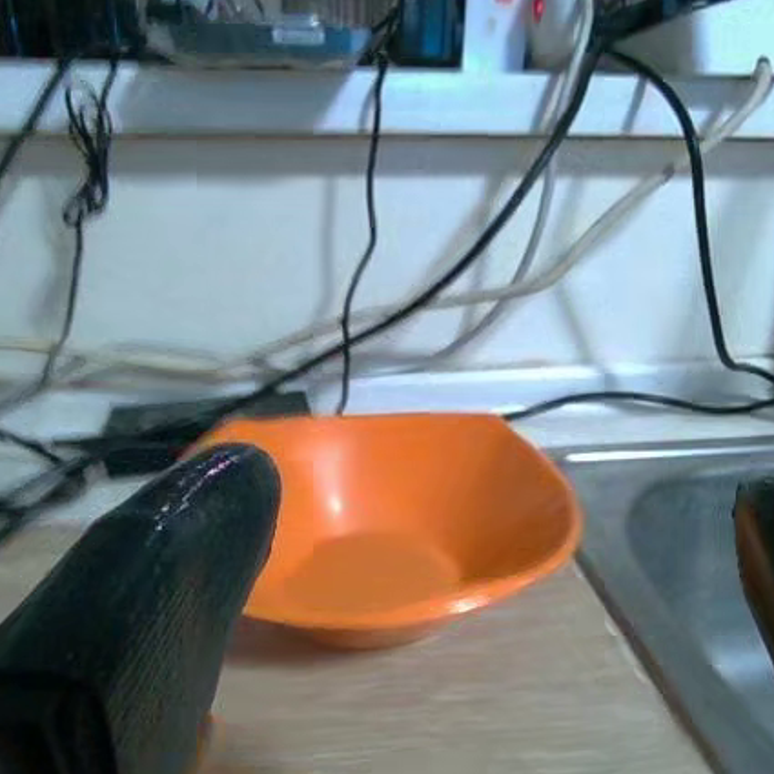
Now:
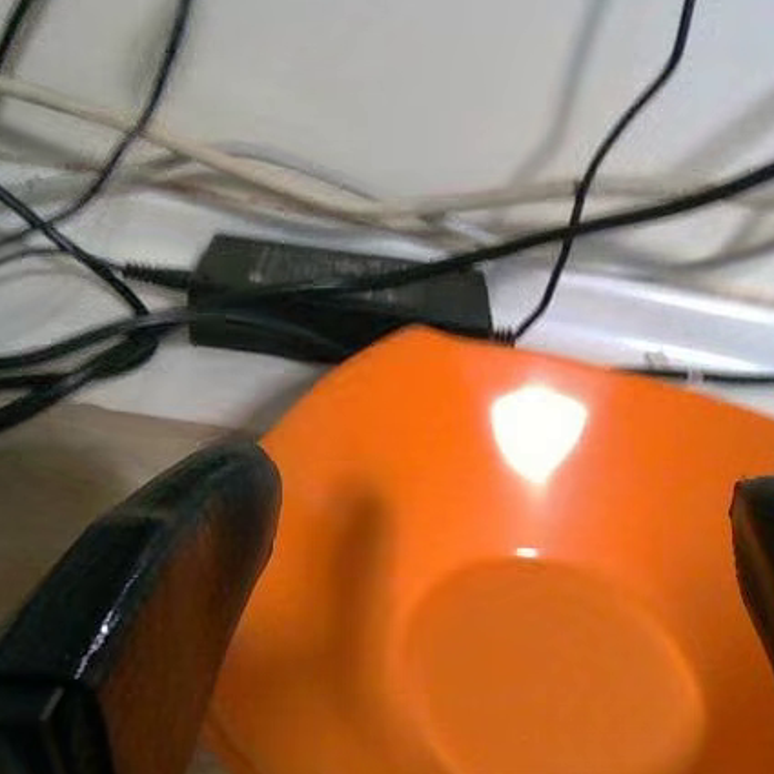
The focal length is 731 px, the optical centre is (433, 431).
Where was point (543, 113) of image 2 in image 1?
[313, 283]
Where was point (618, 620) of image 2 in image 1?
[415, 554]
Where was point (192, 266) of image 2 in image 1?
[99, 432]
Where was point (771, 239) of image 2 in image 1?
[478, 325]
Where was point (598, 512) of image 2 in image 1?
[391, 499]
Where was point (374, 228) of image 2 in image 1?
[223, 380]
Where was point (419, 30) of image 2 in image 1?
[222, 251]
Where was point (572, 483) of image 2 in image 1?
[371, 485]
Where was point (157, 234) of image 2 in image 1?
[71, 416]
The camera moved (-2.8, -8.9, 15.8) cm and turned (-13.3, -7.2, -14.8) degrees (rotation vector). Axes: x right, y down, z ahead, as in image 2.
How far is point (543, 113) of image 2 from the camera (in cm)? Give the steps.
In image 1: (313, 283)
Lens distortion: small
Corrected for the turn = (313, 283) rotated by (13.3, 7.2, 14.8) degrees = (467, 82)
Disparity in x = 467 - 543 = -76 px
Pixels from centre = 467 - 433 = 34 px
Depth = (focal length * move right - pixels from centre * move ahead) / disparity = (731 * (-2.8) - 34 * 15.8) / (-76) = (-2046.8 - 537.2) / (-76) = -2584 / (-76) = 34.0 cm
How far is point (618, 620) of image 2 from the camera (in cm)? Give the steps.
In image 1: (415, 554)
Lens distortion: small
Corrected for the turn = (415, 554) rotated by (13.3, 7.2, 14.8) degrees = (497, 388)
Disparity in y = 388 - 620 = -232 px
Pixels from centre = 388 - 431 = -43 px
Depth = (focal length * move down - pixels from centre * move ahead) / disparity = (731 * (-8.9) - (-43) * 15.8) / (-232) = (-6505.9 - (-679.4)) / (-232) = -5826.5 / (-232) = 25.1 cm
